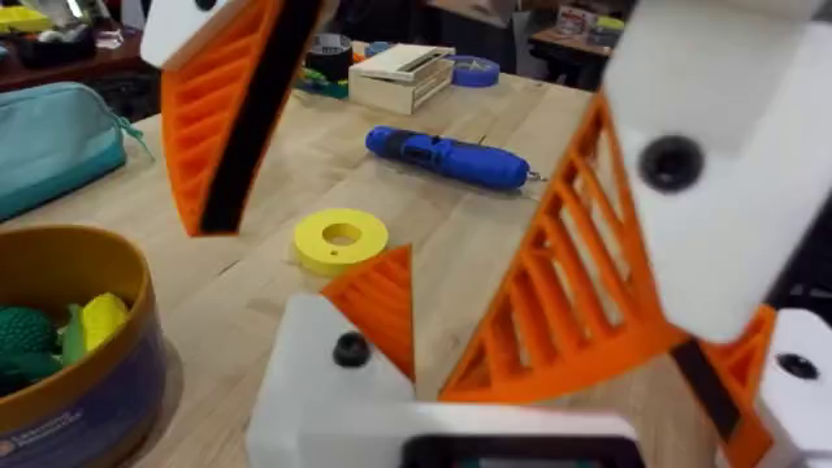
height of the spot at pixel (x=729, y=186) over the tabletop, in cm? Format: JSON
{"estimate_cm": 24.5}

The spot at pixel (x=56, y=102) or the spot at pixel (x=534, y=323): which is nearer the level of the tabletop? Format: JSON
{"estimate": "spot at pixel (x=56, y=102)"}

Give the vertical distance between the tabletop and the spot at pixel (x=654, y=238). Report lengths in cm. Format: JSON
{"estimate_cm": 23.4}

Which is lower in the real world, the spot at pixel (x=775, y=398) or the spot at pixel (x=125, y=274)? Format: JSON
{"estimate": "spot at pixel (x=125, y=274)"}

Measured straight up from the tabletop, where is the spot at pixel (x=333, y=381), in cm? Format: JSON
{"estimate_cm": 18.2}

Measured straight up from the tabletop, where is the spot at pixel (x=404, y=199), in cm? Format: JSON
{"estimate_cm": 0.0}

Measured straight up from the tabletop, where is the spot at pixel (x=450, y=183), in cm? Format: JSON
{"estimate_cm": 0.0}

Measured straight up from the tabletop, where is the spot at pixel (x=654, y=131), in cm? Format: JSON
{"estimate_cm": 25.0}

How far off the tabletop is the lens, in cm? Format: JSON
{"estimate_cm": 28.1}

